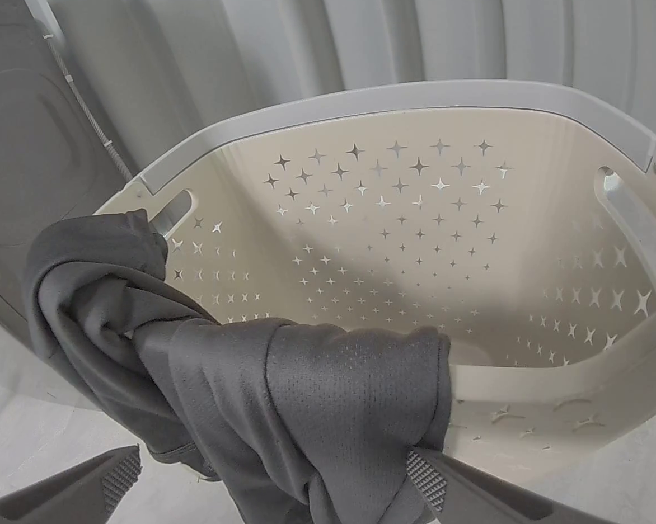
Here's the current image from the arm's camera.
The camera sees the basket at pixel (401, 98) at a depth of twenty-five centimetres.
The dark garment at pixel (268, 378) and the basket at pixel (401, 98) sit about twenty-six centimetres from each other.
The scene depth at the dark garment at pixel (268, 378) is ten centimetres.
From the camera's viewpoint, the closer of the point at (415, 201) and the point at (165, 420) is the point at (165, 420).
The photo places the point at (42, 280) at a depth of ten centimetres.
